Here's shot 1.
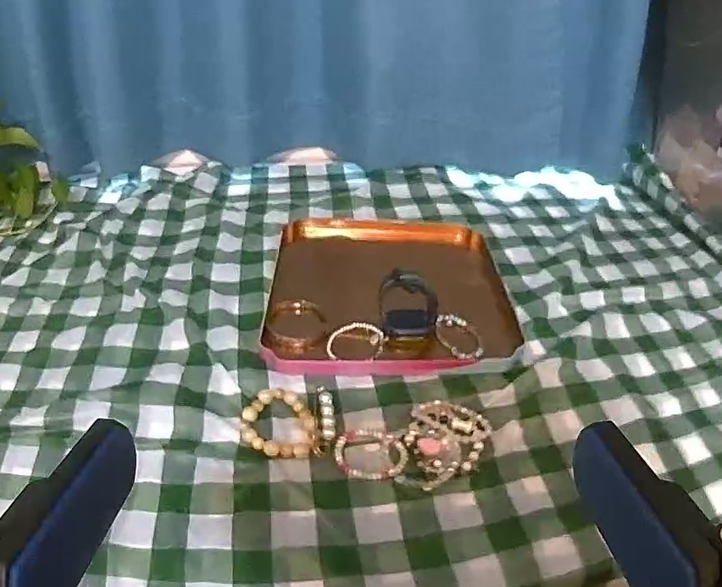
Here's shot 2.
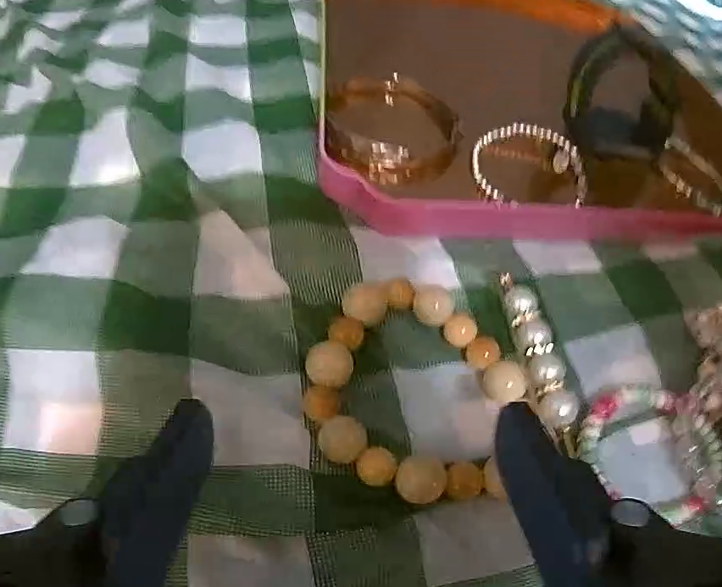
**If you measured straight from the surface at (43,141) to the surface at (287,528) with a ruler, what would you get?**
0.186 m

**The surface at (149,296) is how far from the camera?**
0.149 m

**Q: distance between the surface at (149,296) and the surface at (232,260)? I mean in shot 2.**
0.029 m

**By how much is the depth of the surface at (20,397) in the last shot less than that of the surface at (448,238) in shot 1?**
0.533 m

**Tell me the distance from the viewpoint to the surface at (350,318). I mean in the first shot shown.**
0.531 m

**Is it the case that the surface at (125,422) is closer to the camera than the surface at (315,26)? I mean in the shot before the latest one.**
yes

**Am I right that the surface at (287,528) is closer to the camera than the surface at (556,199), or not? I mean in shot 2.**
yes

